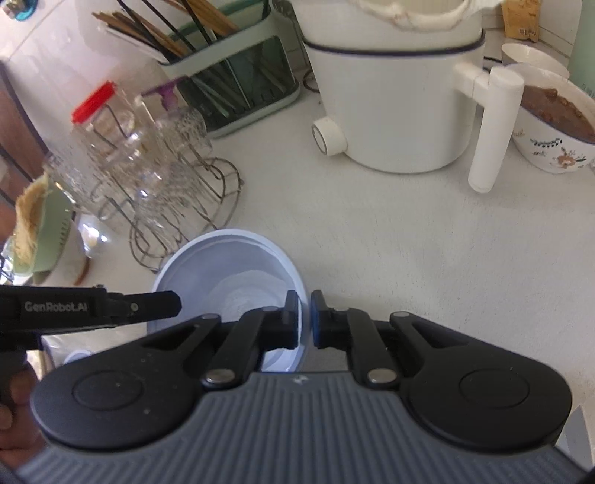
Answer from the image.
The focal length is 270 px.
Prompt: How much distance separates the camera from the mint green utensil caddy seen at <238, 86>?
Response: It's 13.5 inches away.

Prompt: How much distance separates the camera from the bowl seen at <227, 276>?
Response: It's 7.3 inches away.

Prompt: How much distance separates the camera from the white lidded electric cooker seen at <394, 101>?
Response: It's 7.5 inches away.

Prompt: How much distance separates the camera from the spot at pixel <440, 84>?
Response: It's 6.6 inches away.

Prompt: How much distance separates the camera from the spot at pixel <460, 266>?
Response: It's 7.9 inches away.

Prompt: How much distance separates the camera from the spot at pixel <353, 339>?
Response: It's 2.9 inches away.

